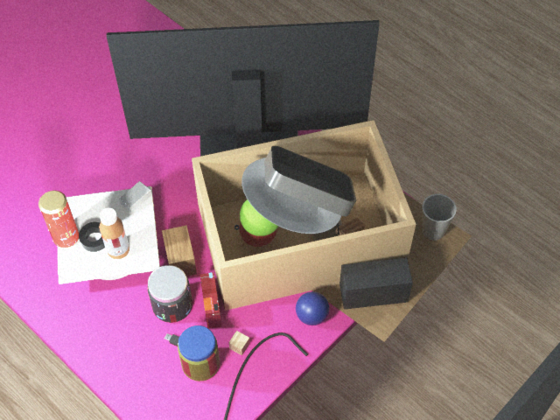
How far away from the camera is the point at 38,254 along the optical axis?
1.901 m

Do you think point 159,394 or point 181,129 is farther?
point 181,129

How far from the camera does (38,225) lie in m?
1.939

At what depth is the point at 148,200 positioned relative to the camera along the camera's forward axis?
188.3 centimetres

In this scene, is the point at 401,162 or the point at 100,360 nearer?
the point at 100,360

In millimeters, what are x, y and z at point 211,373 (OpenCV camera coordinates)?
(-129, 308, 1727)

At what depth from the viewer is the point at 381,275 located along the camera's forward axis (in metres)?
1.775

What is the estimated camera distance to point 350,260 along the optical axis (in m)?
1.788

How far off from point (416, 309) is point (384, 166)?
78.5 centimetres

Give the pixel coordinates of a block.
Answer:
[351,227]

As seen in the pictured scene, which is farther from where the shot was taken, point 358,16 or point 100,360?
point 358,16

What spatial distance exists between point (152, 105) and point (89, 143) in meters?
0.254

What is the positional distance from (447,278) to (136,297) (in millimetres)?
1037

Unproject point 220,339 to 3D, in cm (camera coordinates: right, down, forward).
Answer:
(-11.6, 25.3, 179.4)

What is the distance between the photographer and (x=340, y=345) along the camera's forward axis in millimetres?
2444

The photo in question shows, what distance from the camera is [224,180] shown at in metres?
1.893

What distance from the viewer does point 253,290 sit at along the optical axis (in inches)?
70.34

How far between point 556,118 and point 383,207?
47.01 inches
